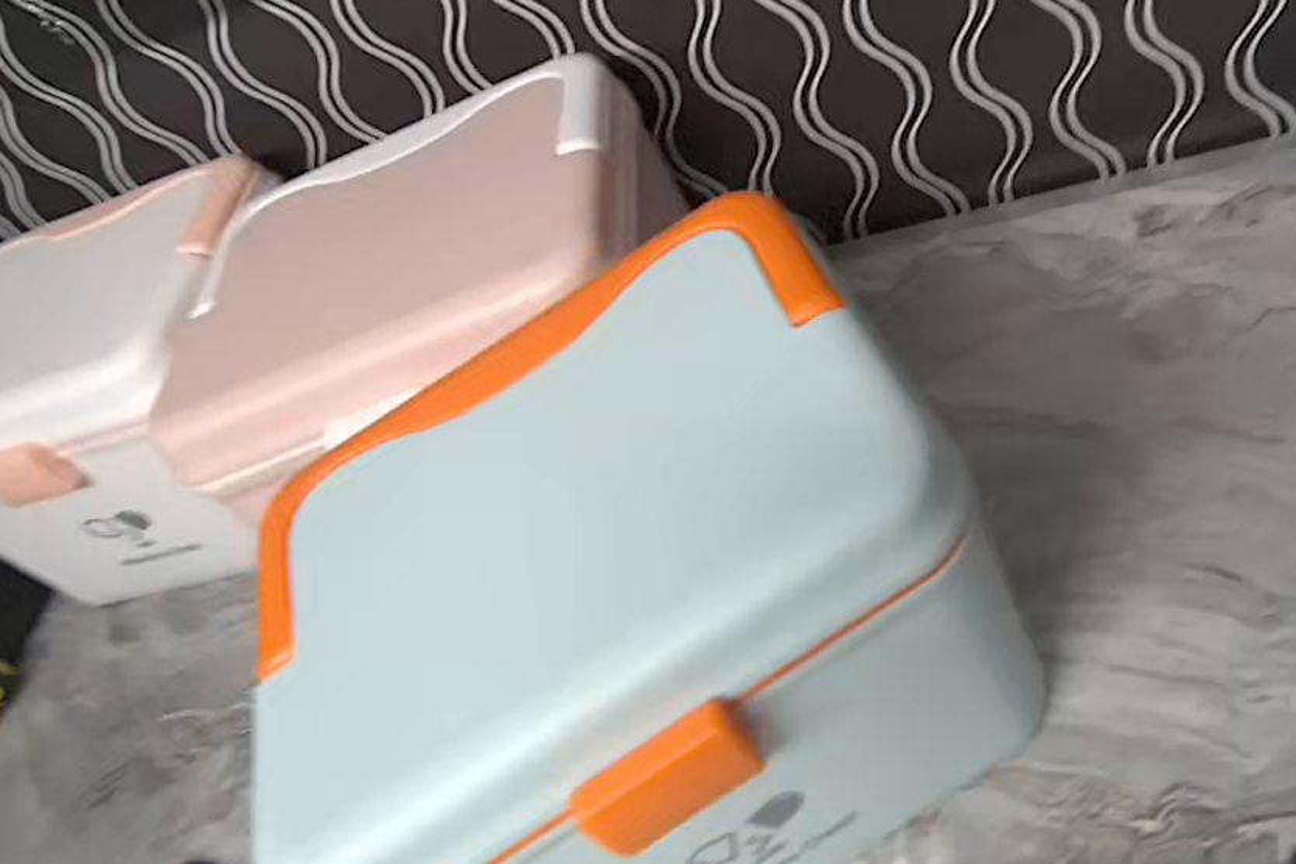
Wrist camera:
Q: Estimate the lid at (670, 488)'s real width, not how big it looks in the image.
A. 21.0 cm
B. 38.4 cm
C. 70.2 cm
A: A
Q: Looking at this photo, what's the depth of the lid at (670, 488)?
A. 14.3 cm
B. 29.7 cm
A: B
